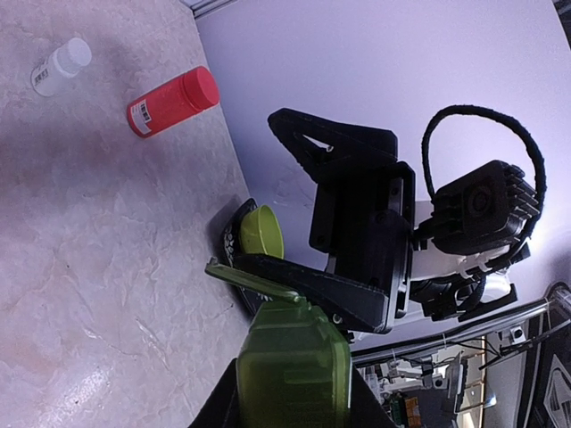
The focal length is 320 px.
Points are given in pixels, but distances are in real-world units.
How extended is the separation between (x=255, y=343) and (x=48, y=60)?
0.286 metres

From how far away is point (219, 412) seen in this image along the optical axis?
6.3 cm

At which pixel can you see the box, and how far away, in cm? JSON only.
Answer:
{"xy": [294, 361], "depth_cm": 6.1}

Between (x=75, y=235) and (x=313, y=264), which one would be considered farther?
(x=313, y=264)

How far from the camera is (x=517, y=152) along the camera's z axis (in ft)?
2.010

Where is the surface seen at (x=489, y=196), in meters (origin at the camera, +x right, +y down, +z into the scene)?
(0.089, -0.008, 0.119)

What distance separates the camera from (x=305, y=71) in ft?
2.223

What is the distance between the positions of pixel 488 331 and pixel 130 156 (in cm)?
91.3

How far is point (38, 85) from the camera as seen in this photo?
8.01 inches

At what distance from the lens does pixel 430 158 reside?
0.666 metres

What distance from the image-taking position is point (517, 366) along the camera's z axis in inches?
115.26

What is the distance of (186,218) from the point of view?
0.418 m

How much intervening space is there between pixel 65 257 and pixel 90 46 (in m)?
0.249

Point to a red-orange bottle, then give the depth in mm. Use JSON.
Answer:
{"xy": [174, 100], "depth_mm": 323}

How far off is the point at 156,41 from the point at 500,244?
540 mm

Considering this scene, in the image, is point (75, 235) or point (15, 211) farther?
point (75, 235)

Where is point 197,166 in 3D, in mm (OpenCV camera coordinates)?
(-143, -78, 489)

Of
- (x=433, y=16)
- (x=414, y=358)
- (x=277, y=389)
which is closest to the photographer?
(x=277, y=389)

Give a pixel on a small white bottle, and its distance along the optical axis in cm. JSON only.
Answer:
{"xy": [62, 67], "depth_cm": 19.8}

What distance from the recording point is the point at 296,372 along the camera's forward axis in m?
0.060
